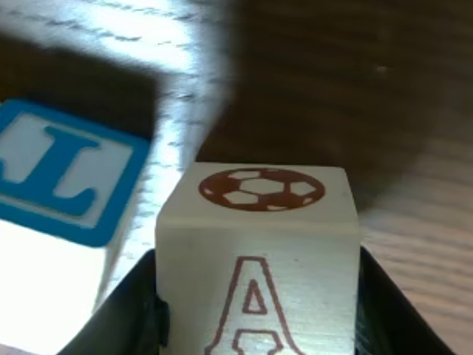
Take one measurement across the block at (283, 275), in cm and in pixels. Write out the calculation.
True size ≈ 3.1 cm
Opposite edges: (158, 275), (357, 275)
Apparent size = 357 - 158 = 199 px
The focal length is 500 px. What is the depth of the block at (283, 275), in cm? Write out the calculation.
Distance from the camera = focal length · true size / apparent size = 500 · 3.1 / 199 = 7.8 cm
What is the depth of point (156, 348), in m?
0.080
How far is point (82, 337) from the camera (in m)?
0.068
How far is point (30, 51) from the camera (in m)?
0.092
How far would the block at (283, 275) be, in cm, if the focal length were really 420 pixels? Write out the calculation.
Distance from the camera = focal length · true size / apparent size = 420 · 3.1 / 199 = 6.5 cm
